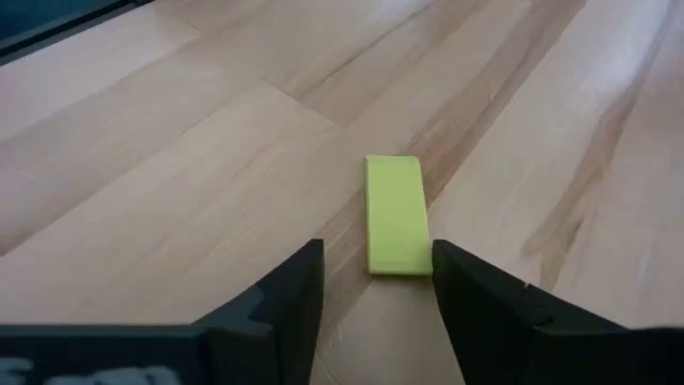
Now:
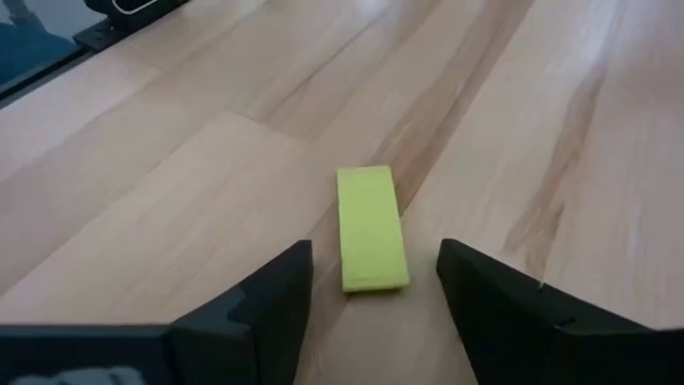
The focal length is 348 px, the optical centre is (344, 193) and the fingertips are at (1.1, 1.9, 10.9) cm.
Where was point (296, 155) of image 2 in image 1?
[330, 137]
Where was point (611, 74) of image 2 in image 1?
[643, 98]
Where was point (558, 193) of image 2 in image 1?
[578, 207]
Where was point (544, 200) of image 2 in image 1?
[563, 213]
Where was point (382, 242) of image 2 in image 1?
[407, 230]
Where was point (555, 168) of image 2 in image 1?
[577, 184]
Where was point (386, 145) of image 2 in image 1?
[418, 138]
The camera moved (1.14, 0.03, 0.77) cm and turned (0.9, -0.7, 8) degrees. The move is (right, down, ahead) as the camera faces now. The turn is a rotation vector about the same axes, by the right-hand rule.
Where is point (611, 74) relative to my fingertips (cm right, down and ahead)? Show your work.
Same point in image 1: (643, 98)
Lens distortion: too large to triangulate
Depth ~ 14.2 cm
Right of the camera ~ 11.1 cm
Down from the camera ~ -4.9 cm
Offset = (right, down, depth) - fingertips = (11.1, -4.9, 14.2) - (1.1, 1.9, 10.9) = (10.0, -6.8, 3.3) cm
Between the fingers? no
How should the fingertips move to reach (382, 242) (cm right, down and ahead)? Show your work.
Same point in image 1: (407, 230)
Lens distortion: small
Without the rotation = (407, 230) rotated by (-0.9, 0.7, -8) degrees = (416, 226)
Parallax in x = 416 - 382 = 34 px
Pixels from centre = 416 - 344 = 72 px
Depth = (focal length * move right - pixels from centre * move ahead) / parallax = (348 * 1.14 - 72 * 0.77) / 34 = (396.72 - 55.44) / 34 = 341.28 / 34 = 10.0 cm
Right of the camera = (x - centre x) * depth / focal length = (382 - 344) * 10.0 / 348 = 1.1 cm
Down from the camera = (y - centre y) * depth / focal length = (242 - 193) * 10.0 / 348 = 1.4 cm
Offset = (right, down, depth) - fingertips = (1.1, 1.4, 10.0) - (1.1, 1.9, 10.9) = (0.0, -0.5, -0.9) cm
Between the fingers? yes
